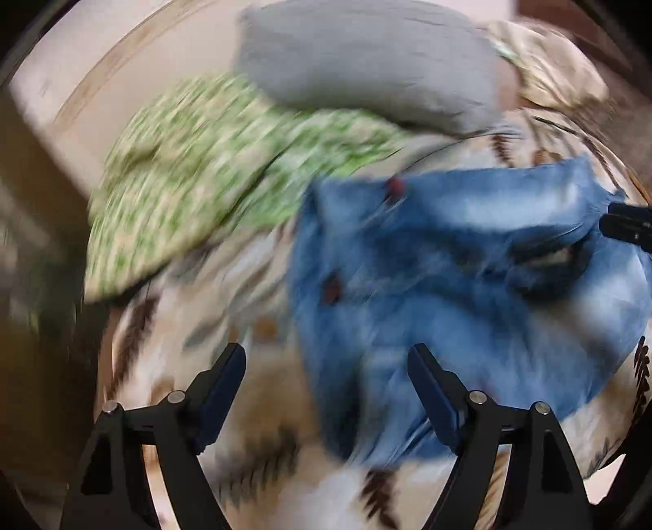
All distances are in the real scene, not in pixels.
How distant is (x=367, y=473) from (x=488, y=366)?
0.461ft

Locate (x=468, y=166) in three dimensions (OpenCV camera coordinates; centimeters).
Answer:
(23.3, -18.5, 32.8)

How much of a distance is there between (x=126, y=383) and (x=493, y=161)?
0.693 m

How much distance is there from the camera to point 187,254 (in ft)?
1.205

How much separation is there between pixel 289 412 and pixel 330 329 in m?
0.093

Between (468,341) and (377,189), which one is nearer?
(468,341)

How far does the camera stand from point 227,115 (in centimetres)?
34.4

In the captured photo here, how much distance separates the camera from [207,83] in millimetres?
355

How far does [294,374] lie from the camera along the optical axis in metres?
0.241

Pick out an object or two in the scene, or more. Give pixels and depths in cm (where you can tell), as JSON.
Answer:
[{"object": "green patterned pillow", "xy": [196, 171], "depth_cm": 33.3}, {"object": "grey pillow", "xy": [367, 61]}, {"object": "patterned bedspread", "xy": [253, 310], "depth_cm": 30.1}]

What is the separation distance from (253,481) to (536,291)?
1.141ft

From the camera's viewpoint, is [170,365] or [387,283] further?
[170,365]

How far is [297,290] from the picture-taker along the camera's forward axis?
0.254 metres

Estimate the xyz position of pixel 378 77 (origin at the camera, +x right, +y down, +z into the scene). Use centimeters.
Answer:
(9.1, -34.6, 31.7)

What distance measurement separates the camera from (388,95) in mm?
338

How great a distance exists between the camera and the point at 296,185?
357 mm

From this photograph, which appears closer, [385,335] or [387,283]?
[385,335]

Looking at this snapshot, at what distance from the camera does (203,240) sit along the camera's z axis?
1.192 feet
